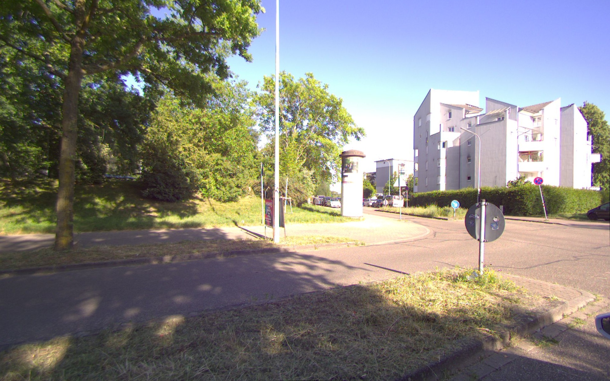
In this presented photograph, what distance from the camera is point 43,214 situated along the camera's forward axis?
44.9 feet

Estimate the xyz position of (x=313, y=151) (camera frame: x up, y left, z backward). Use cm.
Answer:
(425, -69, -3376)

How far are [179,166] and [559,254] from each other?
727 inches

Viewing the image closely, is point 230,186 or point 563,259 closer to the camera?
point 563,259

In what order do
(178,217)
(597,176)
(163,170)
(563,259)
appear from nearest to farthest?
(563,259), (178,217), (163,170), (597,176)

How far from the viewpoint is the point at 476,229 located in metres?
4.87

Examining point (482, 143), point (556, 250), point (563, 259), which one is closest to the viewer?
point (563, 259)

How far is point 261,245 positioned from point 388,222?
1040cm

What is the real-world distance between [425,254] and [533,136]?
4909 cm

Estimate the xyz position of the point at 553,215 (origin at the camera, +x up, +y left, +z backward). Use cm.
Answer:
(-173, -1988, -2523)

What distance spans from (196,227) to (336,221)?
7.40 metres

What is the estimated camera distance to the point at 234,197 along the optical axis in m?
22.2

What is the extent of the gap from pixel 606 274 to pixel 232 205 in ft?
59.4

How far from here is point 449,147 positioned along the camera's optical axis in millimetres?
51340

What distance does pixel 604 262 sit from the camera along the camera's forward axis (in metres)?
7.35

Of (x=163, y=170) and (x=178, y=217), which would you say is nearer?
(x=178, y=217)

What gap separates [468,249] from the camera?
9.43m

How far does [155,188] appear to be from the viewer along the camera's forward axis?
18.0 meters

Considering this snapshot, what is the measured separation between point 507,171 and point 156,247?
47749 millimetres

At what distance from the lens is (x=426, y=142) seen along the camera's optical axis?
2177 inches

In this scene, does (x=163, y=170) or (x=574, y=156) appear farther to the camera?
(x=574, y=156)

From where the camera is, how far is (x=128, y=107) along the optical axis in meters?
15.4

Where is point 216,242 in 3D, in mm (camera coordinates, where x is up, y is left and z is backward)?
(-1392, 2643, -9145)
